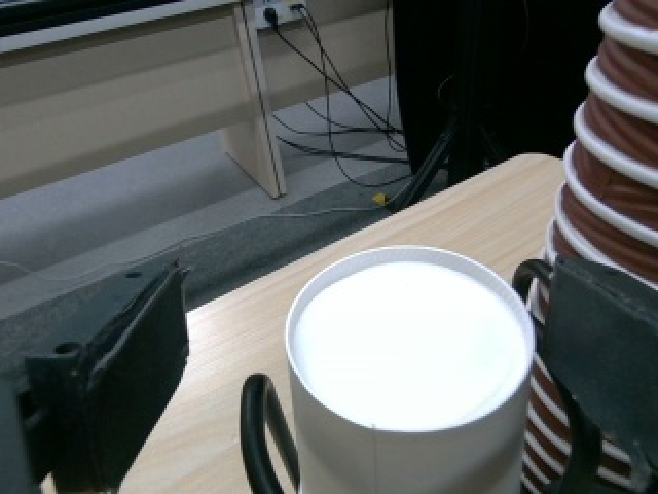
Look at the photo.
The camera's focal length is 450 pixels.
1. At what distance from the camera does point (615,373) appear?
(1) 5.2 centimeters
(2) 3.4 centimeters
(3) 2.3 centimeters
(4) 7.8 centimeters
(4)
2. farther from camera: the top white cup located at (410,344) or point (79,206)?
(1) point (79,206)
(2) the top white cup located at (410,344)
(1)
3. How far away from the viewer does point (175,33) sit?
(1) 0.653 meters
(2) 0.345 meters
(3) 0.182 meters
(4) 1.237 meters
(4)
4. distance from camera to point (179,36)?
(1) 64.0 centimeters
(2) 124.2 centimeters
(2)
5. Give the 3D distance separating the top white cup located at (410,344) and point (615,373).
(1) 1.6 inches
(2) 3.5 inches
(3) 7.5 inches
(1)
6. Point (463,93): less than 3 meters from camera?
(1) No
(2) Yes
(2)
